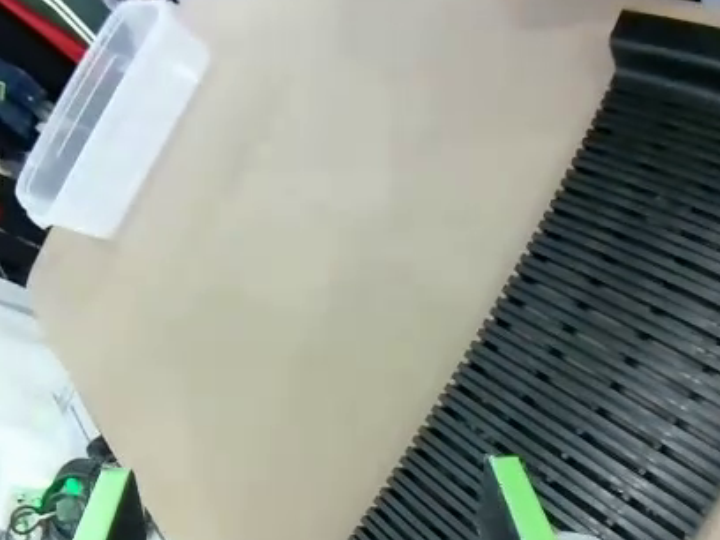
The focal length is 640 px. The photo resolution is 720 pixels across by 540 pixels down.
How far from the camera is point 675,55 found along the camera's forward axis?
0.349 metres

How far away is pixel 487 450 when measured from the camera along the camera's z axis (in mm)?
360

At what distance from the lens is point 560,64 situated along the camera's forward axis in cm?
45.6

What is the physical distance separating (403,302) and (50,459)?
73.3 centimetres

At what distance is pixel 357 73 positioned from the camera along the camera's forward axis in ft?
1.985

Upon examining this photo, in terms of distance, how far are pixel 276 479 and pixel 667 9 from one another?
0.469 m

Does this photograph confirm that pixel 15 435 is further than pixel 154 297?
Yes

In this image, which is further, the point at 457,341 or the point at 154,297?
the point at 154,297

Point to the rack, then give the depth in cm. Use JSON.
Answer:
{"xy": [653, 357], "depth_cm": 32.3}

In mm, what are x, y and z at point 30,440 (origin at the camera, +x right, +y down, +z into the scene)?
(-518, 269, 890)

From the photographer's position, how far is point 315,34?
2.222 ft

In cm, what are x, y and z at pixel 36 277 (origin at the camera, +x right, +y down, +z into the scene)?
(-51.6, 0.9, 93.0)

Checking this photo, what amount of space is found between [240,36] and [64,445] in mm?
700

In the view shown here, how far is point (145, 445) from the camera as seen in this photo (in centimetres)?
60.0

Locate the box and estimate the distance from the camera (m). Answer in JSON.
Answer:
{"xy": [110, 119], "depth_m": 0.715}

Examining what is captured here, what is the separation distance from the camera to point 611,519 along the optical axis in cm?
30.0

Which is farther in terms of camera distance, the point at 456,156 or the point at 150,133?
the point at 150,133

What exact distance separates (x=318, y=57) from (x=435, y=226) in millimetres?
280

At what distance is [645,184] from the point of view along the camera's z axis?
0.360 metres
